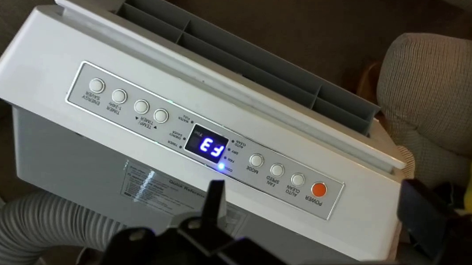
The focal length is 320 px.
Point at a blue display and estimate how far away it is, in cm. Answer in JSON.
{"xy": [207, 143], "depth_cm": 35.3}
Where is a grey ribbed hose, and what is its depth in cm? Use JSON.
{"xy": [40, 222], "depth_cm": 63.5}
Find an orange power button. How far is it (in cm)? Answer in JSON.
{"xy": [319, 187], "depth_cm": 36.1}
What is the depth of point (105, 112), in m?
0.345
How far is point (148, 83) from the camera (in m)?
0.345
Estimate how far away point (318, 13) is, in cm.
107.2
